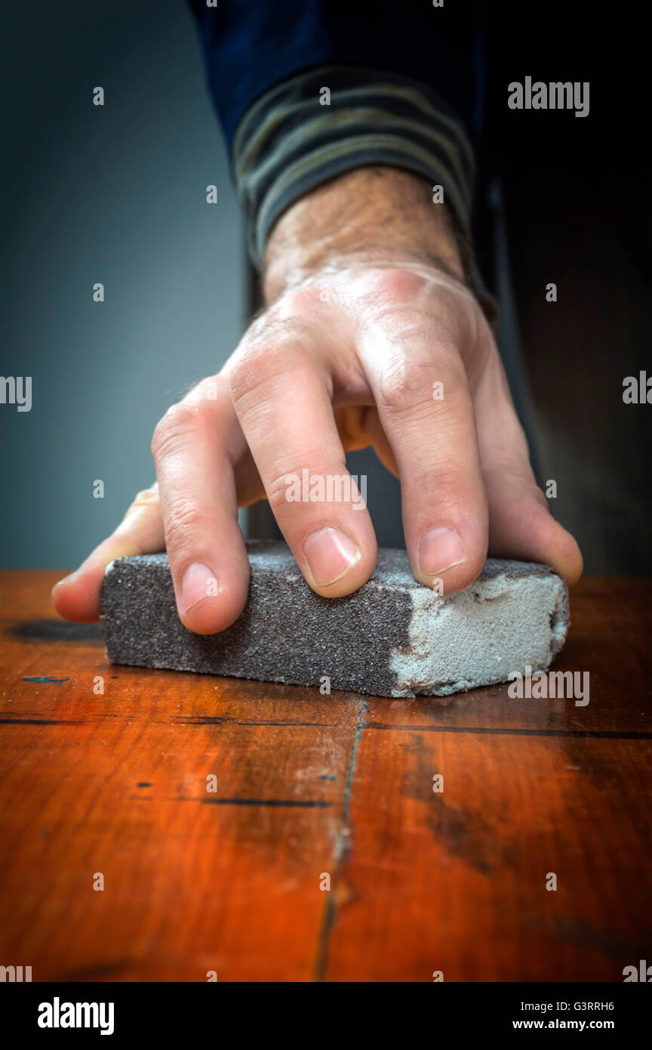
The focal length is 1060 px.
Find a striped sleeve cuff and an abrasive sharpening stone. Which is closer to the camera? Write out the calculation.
Striped sleeve cuff: pixel (347, 142), depth: about 34.9 cm
Abrasive sharpening stone: pixel (347, 628), depth: about 24.9 cm
Depths: 24.9 < 34.9
Closer to the camera: abrasive sharpening stone
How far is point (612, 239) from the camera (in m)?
0.443
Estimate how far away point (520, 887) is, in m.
0.174
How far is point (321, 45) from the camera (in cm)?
35.8
